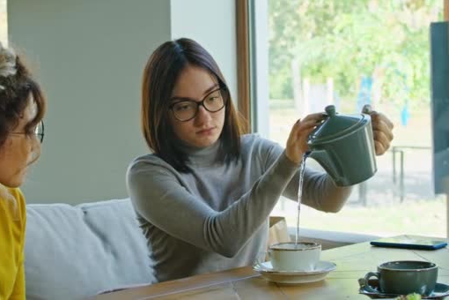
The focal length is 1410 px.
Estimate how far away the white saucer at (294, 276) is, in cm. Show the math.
Opposite edges: (253, 268), (336, 267)
Physical size: about 14.8 cm
Size in pixels = sqrt((336 - 253)^2 + (268 - 267)^2) = 83 px
Distance = focal length * physical size / size in pixels = 1410 * 14.8 / 83 = 251.4 cm
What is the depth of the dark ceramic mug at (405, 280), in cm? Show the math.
Opposite edges: (363, 278), (437, 278)
Physical size: about 12.4 cm
Size in pixels = 437 - 363 = 74 px
Distance = focal length * physical size / size in pixels = 1410 * 12.4 / 74 = 236.3 cm
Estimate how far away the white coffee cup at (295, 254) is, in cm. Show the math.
Opposite edges: (269, 258), (320, 255)
Physical size: about 9.1 cm
Size in pixels = sqrt((320 - 269)^2 + (258 - 255)^2) = 51 px
Distance = focal length * physical size / size in pixels = 1410 * 9.1 / 51 = 251.6 cm
